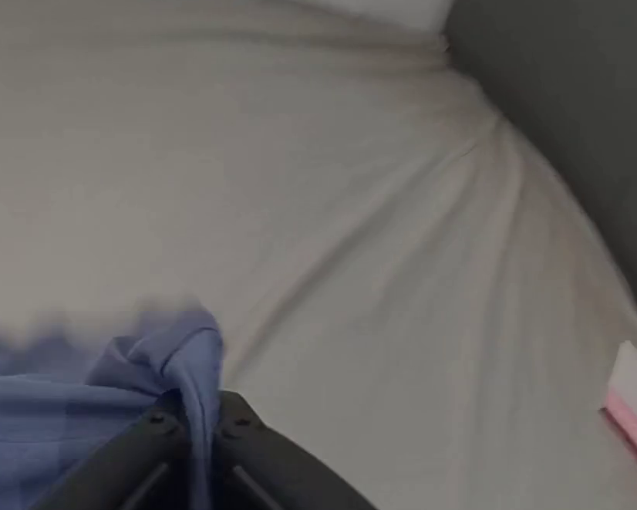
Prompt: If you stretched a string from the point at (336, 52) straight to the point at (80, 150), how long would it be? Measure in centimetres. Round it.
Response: 59 cm

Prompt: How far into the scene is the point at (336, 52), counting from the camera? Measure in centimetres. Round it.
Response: 83 cm

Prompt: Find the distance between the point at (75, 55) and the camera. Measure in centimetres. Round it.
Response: 53 cm

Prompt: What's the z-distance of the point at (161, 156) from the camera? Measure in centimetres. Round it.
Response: 45 cm

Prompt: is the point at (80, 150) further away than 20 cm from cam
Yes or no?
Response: Yes

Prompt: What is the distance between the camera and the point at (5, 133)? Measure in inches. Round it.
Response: 15 in

